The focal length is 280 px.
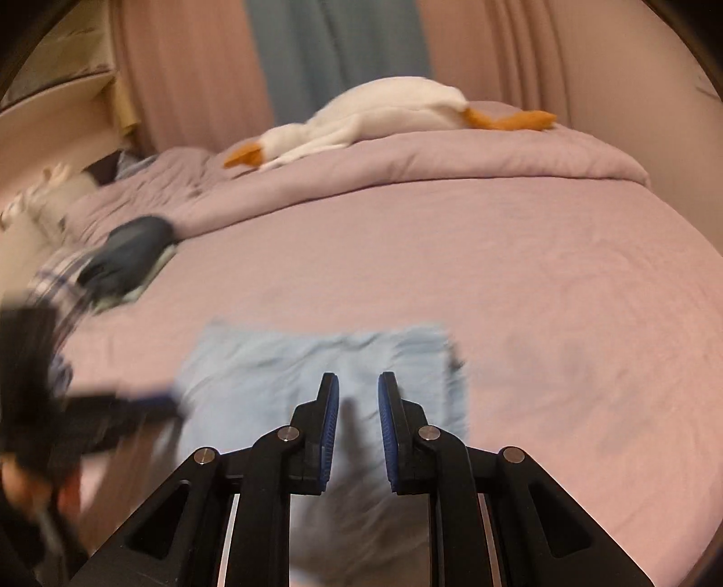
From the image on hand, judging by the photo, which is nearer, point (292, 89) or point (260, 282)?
point (260, 282)

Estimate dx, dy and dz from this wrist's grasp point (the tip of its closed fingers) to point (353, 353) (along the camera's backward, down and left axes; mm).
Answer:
(-61, -5, 6)

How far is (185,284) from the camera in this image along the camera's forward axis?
40.9cm

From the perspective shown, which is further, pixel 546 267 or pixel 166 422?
pixel 546 267

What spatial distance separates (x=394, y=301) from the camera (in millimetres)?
266

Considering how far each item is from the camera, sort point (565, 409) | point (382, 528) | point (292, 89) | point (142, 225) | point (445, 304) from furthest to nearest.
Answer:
1. point (292, 89)
2. point (142, 225)
3. point (445, 304)
4. point (565, 409)
5. point (382, 528)

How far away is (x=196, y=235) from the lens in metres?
0.555

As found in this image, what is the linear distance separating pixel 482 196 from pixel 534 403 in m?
0.355

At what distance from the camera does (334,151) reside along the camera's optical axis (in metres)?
0.542

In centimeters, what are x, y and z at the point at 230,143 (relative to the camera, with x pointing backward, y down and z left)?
(-108.2, -80.5, 63.4)

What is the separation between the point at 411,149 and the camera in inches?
18.05

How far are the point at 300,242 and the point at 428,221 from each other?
0.625 feet

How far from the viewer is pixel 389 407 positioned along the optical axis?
0.315 ft

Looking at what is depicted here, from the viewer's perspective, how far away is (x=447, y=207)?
39.0cm

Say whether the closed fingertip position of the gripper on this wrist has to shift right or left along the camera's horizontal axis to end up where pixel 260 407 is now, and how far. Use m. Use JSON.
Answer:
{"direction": "left", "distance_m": 0.069}

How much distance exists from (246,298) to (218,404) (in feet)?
0.572

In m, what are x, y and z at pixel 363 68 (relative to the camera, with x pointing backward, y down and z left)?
(-0.840, -0.993, -0.014)

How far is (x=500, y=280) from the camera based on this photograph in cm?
25.1

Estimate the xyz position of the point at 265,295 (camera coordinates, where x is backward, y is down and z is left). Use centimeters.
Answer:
(-32.3, -1.5, 11.5)

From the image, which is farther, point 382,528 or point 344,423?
point 344,423

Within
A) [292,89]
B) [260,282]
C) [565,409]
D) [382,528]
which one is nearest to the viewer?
[382,528]

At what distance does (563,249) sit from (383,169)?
336 mm

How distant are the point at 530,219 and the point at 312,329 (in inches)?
12.74

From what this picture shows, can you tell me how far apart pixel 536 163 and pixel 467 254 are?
314 millimetres

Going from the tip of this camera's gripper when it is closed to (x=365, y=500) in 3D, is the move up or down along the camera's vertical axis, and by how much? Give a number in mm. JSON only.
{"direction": "down", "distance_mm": 63}

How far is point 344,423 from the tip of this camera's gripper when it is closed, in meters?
0.042

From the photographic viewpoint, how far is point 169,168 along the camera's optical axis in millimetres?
848
